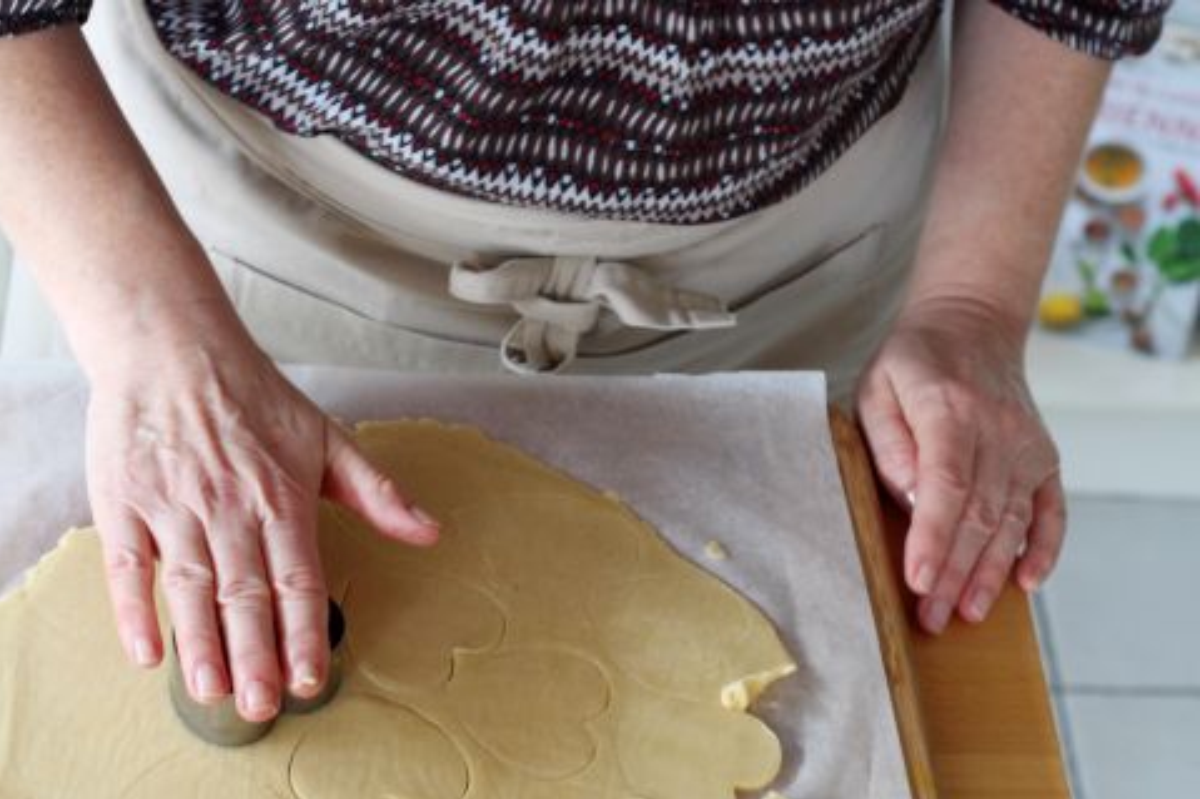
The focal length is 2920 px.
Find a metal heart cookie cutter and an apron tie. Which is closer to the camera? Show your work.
Metal heart cookie cutter: pixel (226, 710), depth ≈ 110.6 cm
Apron tie: pixel (577, 304), depth ≈ 126.3 cm
Compare the depths: 110.6 < 126.3
Answer: metal heart cookie cutter
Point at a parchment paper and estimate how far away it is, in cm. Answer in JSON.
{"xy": [617, 434], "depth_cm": 124.6}
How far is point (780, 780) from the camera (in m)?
1.151
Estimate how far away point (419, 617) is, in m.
1.174
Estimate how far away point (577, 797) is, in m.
1.132
